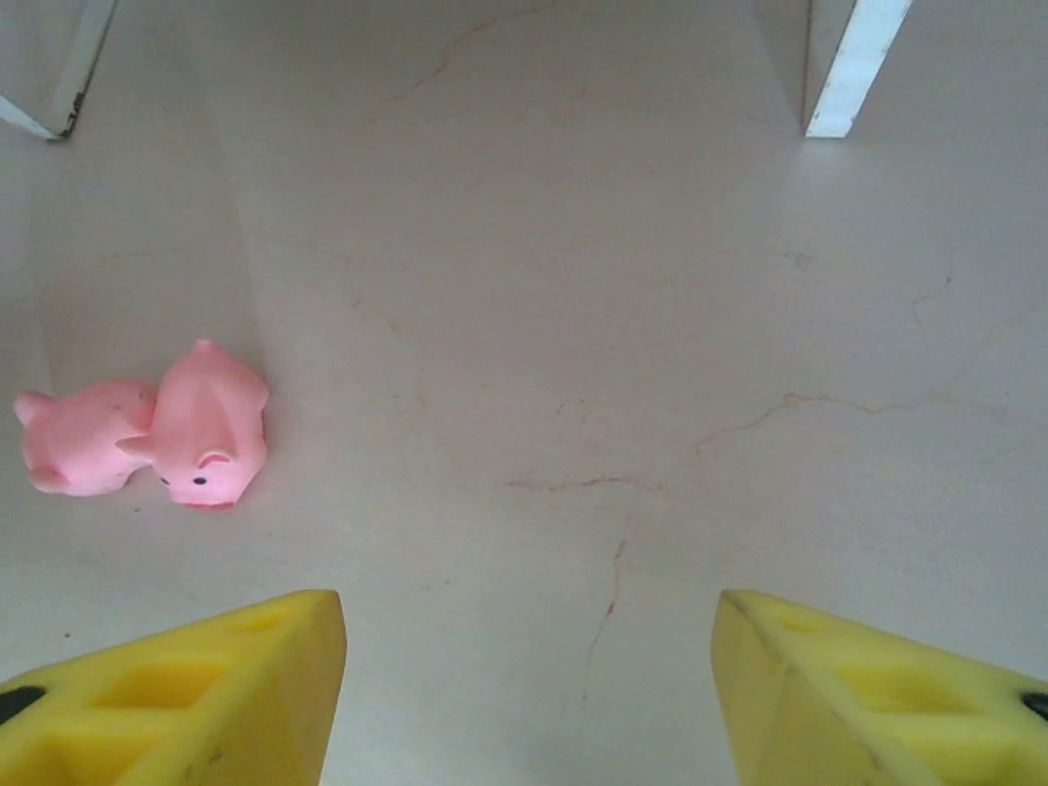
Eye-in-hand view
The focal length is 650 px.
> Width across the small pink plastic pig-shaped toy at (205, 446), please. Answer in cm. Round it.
approx. 4 centimeters
